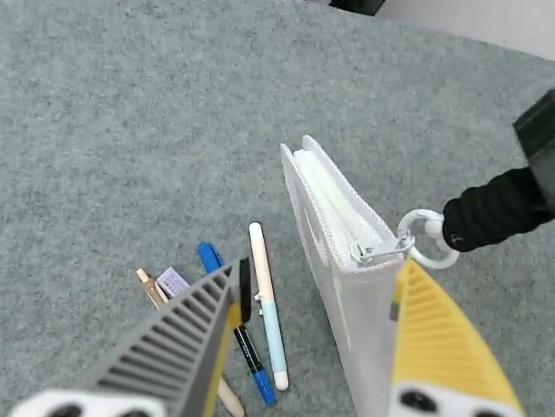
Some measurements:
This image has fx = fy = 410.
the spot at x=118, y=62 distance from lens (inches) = 15.6
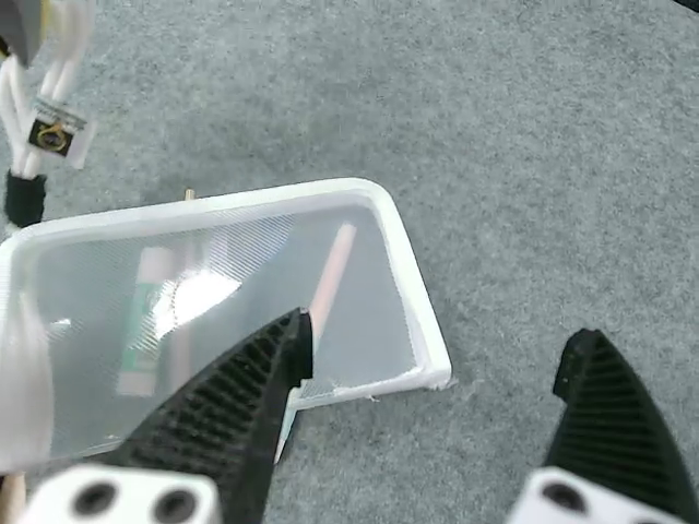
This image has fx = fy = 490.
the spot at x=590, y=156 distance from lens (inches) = 13.2
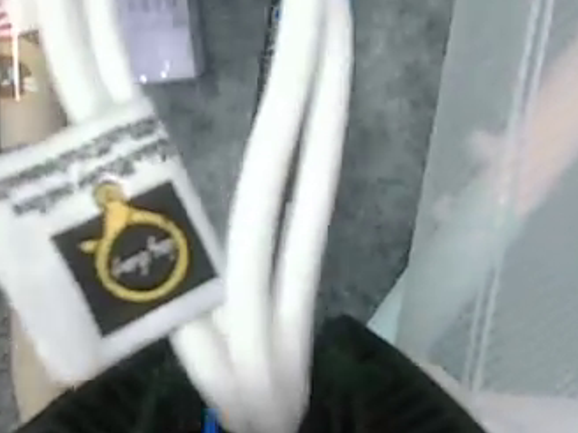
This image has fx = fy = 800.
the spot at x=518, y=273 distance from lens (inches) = 5.8
